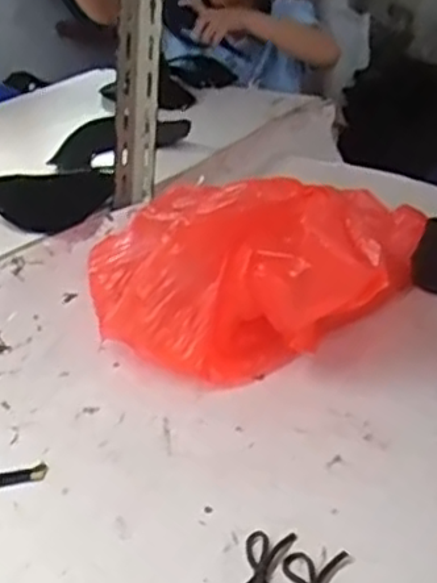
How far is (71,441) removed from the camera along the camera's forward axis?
655mm

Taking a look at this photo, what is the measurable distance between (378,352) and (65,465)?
1.011 ft

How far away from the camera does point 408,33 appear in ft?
8.80

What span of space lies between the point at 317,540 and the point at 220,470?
10.8cm

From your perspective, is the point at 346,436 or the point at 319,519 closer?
the point at 319,519

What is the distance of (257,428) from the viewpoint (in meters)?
0.64

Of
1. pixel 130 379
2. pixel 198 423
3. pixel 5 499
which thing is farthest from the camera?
pixel 130 379

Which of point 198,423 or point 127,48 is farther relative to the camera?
point 127,48

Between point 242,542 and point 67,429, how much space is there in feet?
0.70

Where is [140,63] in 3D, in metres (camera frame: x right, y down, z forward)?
(-0.083, -0.239, 0.836)

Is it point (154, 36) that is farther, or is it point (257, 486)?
point (154, 36)

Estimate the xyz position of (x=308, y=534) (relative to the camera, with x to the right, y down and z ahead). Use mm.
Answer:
(63, 171, 530)

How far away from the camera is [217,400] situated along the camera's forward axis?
0.68m

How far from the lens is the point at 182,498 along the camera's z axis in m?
0.58

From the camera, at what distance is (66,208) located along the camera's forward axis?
910mm

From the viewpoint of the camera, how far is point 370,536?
0.52 metres

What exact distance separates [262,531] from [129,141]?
1.618 ft

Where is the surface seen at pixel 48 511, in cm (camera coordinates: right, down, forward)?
(-13.2, 17.1, 58.6)

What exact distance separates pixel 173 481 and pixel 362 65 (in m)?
2.42

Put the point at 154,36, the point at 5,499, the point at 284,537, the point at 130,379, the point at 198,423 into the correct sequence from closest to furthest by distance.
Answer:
the point at 284,537, the point at 5,499, the point at 198,423, the point at 130,379, the point at 154,36

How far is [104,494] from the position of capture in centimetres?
59.6

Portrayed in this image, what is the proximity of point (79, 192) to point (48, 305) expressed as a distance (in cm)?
17.1

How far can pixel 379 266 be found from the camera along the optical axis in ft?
2.05
